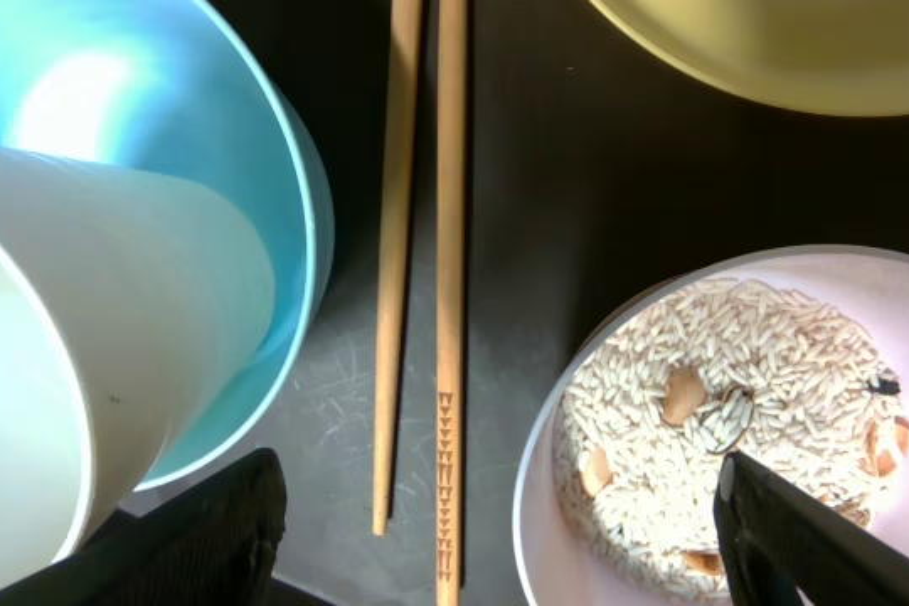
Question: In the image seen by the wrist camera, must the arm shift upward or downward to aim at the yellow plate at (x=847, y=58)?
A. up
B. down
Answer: A. up

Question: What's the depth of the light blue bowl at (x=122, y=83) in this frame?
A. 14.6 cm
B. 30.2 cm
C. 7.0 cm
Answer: A. 14.6 cm

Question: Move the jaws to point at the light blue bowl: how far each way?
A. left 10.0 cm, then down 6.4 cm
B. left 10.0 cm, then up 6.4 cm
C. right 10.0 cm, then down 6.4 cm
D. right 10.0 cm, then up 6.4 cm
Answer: B. left 10.0 cm, then up 6.4 cm

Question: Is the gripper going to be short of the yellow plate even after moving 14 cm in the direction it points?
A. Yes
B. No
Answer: B. No

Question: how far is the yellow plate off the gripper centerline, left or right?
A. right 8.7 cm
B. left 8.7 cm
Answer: A. right 8.7 cm

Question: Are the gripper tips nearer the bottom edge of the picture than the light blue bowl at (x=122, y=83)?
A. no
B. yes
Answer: B. yes

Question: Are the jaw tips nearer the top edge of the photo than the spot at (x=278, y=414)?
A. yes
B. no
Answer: B. no

